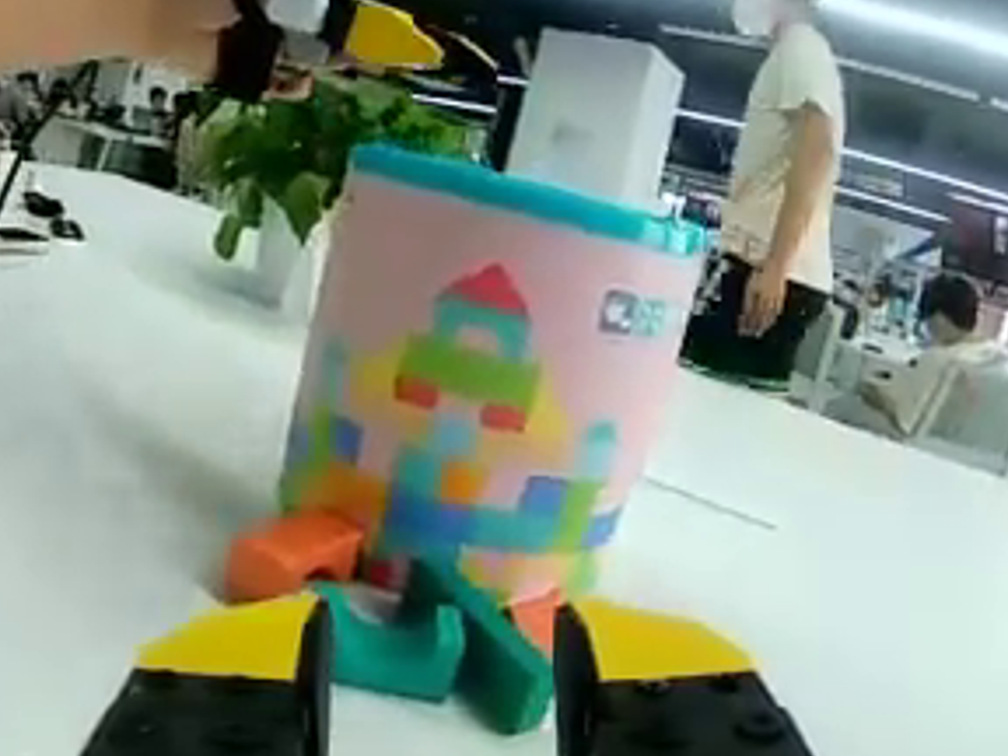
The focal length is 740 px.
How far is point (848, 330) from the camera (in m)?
2.48
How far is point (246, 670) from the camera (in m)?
0.08
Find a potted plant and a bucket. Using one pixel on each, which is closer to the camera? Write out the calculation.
Potted plant: at (274, 155), depth: about 79.6 cm
Bucket: at (502, 313), depth: about 31.1 cm
Depths: 31.1 < 79.6
Answer: bucket
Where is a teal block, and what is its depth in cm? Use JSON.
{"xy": [400, 659], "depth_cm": 25.4}
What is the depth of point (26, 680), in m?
0.20
